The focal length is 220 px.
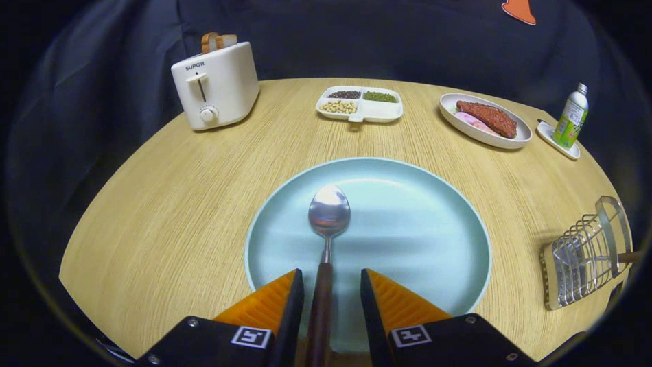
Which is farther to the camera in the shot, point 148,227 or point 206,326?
point 148,227

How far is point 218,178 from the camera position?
0.888 feet

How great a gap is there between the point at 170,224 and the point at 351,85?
1.707 feet

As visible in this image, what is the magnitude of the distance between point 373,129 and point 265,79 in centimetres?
55.7

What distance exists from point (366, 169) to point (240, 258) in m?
0.161

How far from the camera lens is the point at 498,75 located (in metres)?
0.484

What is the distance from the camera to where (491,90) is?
0.534 meters

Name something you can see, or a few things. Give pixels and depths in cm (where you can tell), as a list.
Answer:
- spoon (327, 249): 17.3 cm
- bare worktop (176, 221): 21.6 cm
- pale blue plate (429, 235): 18.2 cm
- wire cutlery holder (584, 256)

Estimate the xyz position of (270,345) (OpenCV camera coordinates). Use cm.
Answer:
(-2.1, 7.0, 6.1)

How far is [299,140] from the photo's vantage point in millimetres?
327

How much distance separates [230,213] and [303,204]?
0.083 metres

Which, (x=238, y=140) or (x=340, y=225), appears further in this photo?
(x=238, y=140)

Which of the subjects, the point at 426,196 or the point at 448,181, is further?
the point at 448,181

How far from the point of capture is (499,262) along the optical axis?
152mm

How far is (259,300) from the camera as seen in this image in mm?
101

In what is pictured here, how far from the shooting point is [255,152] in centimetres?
31.0

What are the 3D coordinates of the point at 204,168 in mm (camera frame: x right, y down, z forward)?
(-176, -25, 291)

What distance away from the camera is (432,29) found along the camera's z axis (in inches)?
17.37
